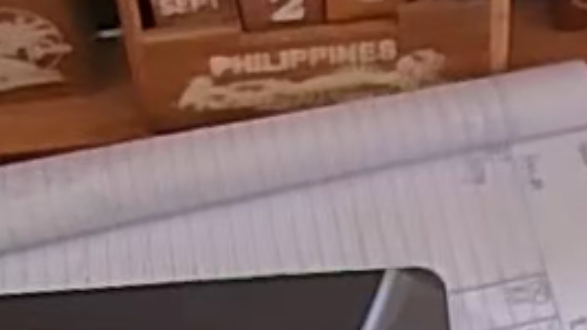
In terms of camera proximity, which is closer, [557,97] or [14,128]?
[557,97]

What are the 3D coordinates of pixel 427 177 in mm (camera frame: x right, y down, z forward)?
(40, 4, 395)

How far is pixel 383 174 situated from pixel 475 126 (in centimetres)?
3.1

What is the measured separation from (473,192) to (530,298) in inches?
1.41

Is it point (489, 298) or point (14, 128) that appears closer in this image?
point (489, 298)

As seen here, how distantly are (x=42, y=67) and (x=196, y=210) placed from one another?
0.069m

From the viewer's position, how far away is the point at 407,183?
0.395 meters

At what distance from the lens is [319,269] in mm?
393

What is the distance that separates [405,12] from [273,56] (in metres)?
0.042

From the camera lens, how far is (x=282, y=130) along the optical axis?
39.7 centimetres

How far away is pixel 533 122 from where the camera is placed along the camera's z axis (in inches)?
15.44

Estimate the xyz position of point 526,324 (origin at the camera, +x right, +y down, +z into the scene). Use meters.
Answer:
(0.066, 0.045, 0.375)

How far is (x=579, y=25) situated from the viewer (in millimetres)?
420

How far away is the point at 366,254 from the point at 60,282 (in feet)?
0.295

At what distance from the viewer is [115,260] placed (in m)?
0.397

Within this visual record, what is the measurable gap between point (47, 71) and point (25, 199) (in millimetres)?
46

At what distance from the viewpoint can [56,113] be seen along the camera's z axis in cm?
43.5

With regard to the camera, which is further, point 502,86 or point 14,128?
point 14,128

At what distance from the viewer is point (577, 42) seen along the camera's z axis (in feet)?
1.384

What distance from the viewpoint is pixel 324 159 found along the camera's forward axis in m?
0.397

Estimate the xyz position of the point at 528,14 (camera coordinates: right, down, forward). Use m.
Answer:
(0.076, -0.049, 0.426)
